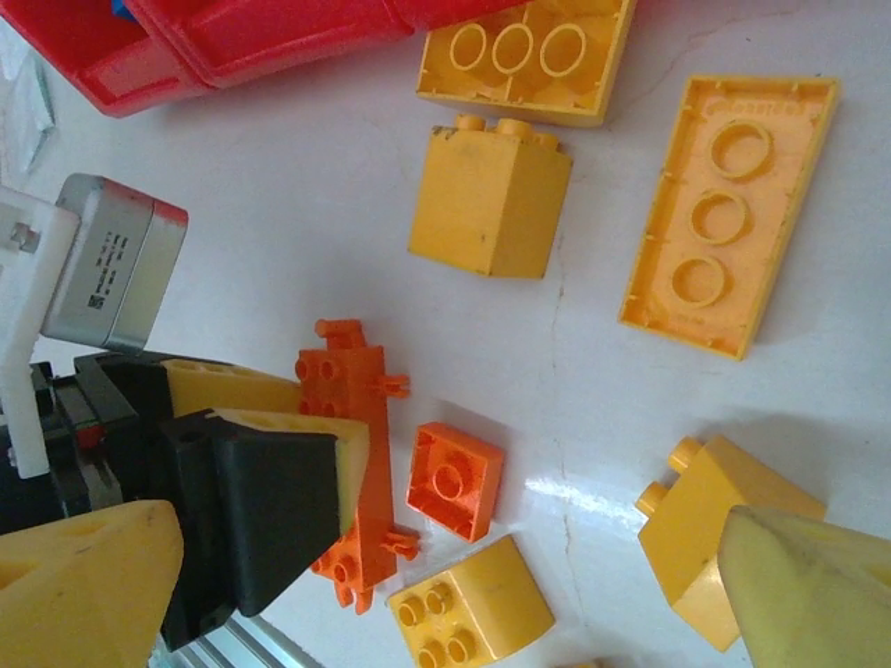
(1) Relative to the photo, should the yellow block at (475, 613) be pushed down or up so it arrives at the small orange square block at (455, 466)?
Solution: up
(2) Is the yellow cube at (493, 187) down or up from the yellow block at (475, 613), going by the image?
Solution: up
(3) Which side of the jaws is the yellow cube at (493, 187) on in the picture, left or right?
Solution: right
